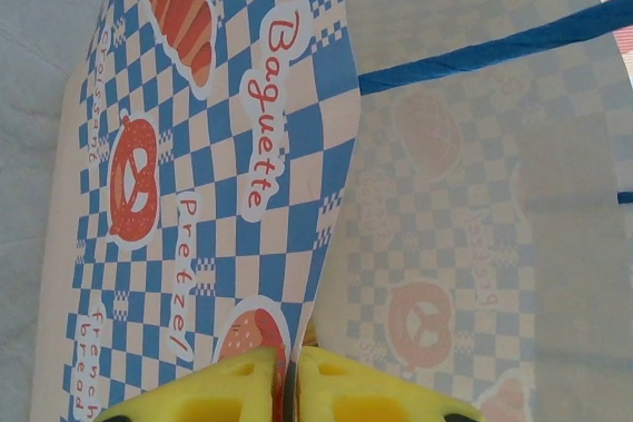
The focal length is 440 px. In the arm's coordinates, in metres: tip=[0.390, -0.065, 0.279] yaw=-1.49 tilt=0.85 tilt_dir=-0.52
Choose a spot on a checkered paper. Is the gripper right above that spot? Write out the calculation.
Checkered paper: pixel (269, 258)
Where the gripper would land: (200, 351)
Error right in the picture ≈ 0.002 m
Error up in the picture ≈ 0.024 m
Picture right, in the arm's axes = (cos(yaw), sin(yaw)) = (cos(-1.49), sin(-1.49)) = (0.081, -0.997)
Picture up, in the arm's axes = (-sin(yaw), cos(yaw)) = (0.997, 0.081)
Move = error right × picture right + error up × picture up = 0.002 × (0.081, -0.997) + 0.024 × (0.997, 0.081) = (0.024, 0.000) m
Target = tip + move = (0.390, -0.065) + (0.024, 0.000) = (0.414, -0.065) m
Distance to move = √(0.024² + 0.000²) = 0.024 m
Lined up (within 0.02 m)? 0.024 ≥ 0.02, so no
